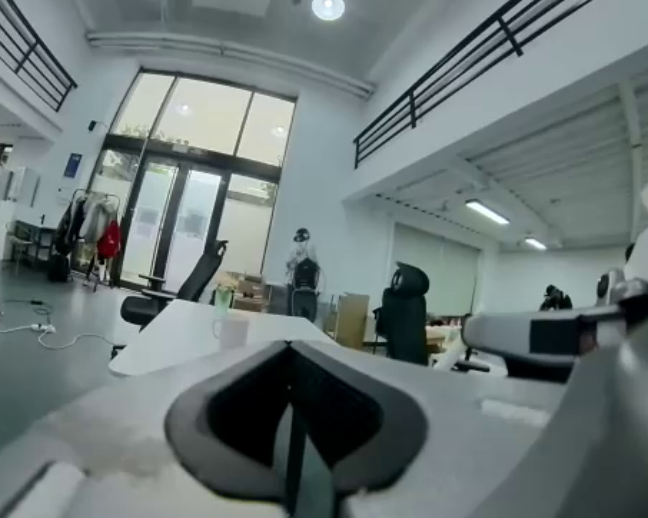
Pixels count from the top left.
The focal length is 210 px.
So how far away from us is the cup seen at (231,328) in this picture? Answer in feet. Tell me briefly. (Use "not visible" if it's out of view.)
Estimated at 2.1 feet.
